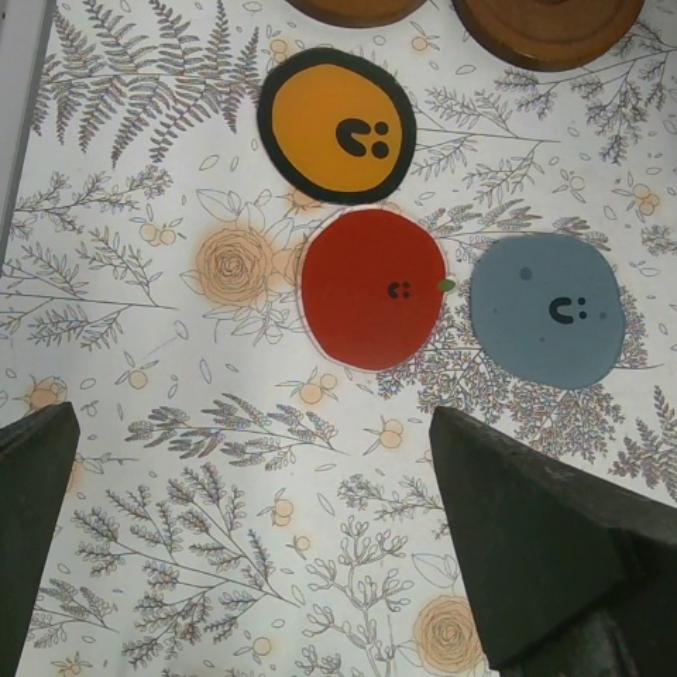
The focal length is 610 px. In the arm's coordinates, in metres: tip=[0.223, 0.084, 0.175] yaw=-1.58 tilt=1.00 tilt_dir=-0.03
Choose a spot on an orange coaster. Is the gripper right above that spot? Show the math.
Orange coaster: pixel (333, 106)
Going straight down, the gripper lands at: (242, 421)
Error right in the image ≈ 0.048 m
Error up in the image ≈ 0.169 m
Image right, in the arm's axes = (cos(yaw), sin(yaw)) = (cos(-1.58), sin(-1.58)) = (-0.009, -1.000)
Image up, in the arm's axes = (-sin(yaw), cos(yaw)) = (1.000, -0.009)
Move = error right × image right + error up × image up = 0.048 × (-0.009, -1.000) + 0.169 × (1.000, -0.009) = (0.169, -0.050) m
Goal = tip + move = (0.223, 0.084) + (0.169, -0.050) = (0.392, 0.034) m
Distance to move = √(0.169² + (-0.050)²) = 0.176 m
Lined up (within 0.02 m)? 0.176 ≥ 0.02, so no
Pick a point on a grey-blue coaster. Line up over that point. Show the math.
Grey-blue coaster: pixel (545, 303)
Going straight down, the gripper lands at: (242, 421)
Error right in the image ≈ 0.162 m
Error up in the image ≈ 0.062 m
Image right, in the arm's axes = (cos(yaw), sin(yaw)) = (cos(-1.58), sin(-1.58)) = (-0.009, -1.000)
Image up, in the arm's axes = (-sin(yaw), cos(yaw)) = (1.000, -0.009)
Move = error right × image right + error up × image up = 0.162 × (-0.009, -1.000) + 0.062 × (1.000, -0.009) = (0.061, -0.163) m
Goal = tip + move = (0.223, 0.084) + (0.061, -0.163) = (0.284, -0.079) m
Distance to move = √(0.061² + (-0.163)²) = 0.174 m
Lined up before moving (within 0.02 m)? 0.174 ≥ 0.02, so no
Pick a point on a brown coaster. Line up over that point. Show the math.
Brown coaster: pixel (540, 34)
Going straight down, the gripper lands at: (242, 421)
Error right in the image ≈ 0.162 m
Error up in the image ≈ 0.211 m
Image right, in the arm's axes = (cos(yaw), sin(yaw)) = (cos(-1.58), sin(-1.58)) = (-0.009, -1.000)
Image up, in the arm's axes = (-sin(yaw), cos(yaw)) = (1.000, -0.009)
Move = error right × image right + error up × image up = 0.162 × (-0.009, -1.000) + 0.211 × (1.000, -0.009) = (0.210, -0.164) m
Goal = tip + move = (0.223, 0.084) + (0.210, -0.164) = (0.433, -0.080) m
Distance to move = √(0.210² + (-0.164)²) = 0.266 m
Lined up before moving (within 0.02 m)? 0.266 ≥ 0.02, so no
